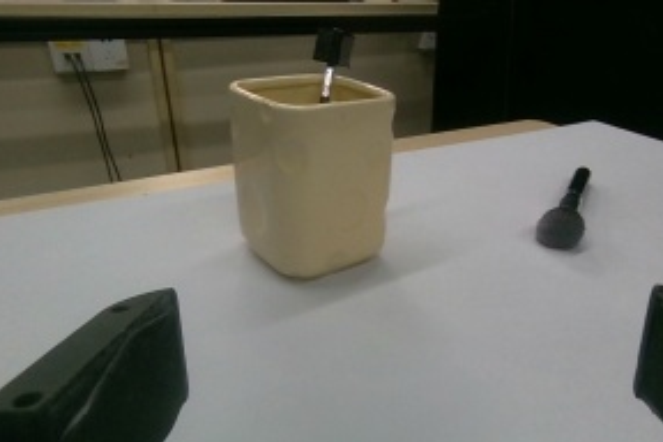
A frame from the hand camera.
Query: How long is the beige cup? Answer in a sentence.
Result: I'd say 136 millimeters.
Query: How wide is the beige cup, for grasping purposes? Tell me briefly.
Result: The beige cup: about 95 millimeters.
